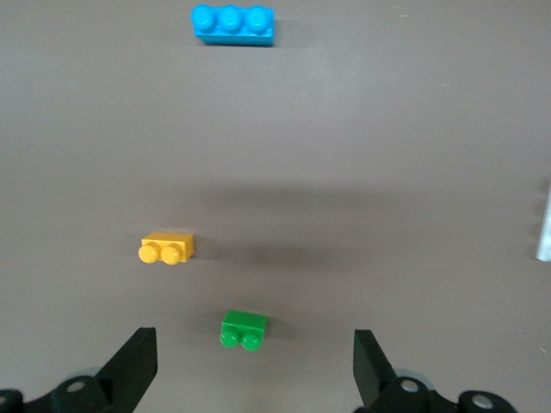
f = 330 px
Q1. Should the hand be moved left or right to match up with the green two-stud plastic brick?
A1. Left.

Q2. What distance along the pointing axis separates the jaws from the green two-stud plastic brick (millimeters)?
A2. 315 mm.

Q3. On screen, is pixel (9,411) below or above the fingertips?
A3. Below.

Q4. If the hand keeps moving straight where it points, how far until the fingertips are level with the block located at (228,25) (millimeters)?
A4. 242 mm.

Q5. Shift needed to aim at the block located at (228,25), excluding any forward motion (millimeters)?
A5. 47 mm to the left; 256 mm up.

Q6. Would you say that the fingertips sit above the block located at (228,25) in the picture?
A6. No.

